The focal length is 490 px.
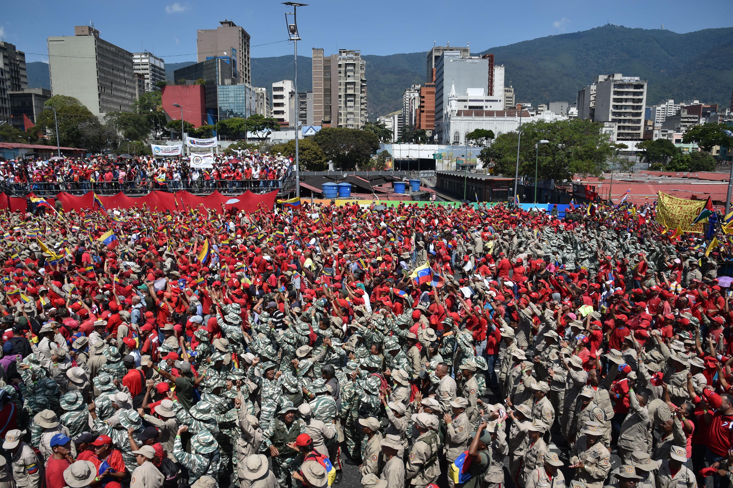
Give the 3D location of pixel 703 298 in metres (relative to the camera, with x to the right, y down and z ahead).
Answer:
(6.25, 1.00, 9.09)

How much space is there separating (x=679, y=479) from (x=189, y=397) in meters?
5.47

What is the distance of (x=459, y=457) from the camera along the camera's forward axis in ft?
16.0

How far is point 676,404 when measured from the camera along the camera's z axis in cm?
581

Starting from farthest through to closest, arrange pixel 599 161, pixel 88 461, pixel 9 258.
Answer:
pixel 599 161 → pixel 9 258 → pixel 88 461

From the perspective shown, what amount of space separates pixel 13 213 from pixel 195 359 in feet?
61.7

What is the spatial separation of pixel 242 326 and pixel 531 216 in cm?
1496

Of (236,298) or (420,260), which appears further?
(420,260)

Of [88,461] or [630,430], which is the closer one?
[88,461]

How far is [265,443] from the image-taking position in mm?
5520

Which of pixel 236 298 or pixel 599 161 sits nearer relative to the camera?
pixel 236 298

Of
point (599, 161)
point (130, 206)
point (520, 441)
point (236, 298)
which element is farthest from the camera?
point (599, 161)

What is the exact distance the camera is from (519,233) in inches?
638

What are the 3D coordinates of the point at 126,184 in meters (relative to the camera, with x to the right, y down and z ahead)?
(-13.02, -3.22, 26.56)

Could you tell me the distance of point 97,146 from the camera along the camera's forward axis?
2904 inches

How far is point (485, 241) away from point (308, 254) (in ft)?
20.7

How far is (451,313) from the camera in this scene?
8523 millimetres

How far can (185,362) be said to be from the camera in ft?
20.4

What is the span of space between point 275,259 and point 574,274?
23.1 ft

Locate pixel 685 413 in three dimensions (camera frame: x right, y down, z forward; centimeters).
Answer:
(361, 192, 555)

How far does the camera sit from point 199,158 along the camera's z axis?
25312 mm

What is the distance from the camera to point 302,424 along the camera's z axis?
5.13 meters

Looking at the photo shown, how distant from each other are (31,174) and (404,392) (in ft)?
94.4
